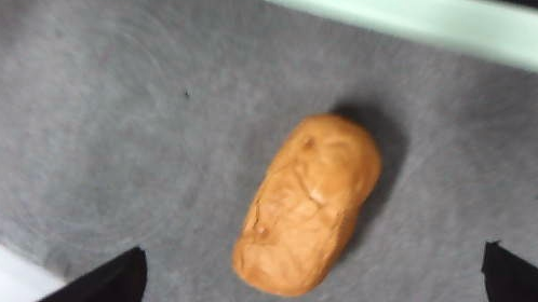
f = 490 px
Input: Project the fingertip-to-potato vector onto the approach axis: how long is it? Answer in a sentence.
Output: The gripper's remaining advance to be level with the potato is 3.4 inches.
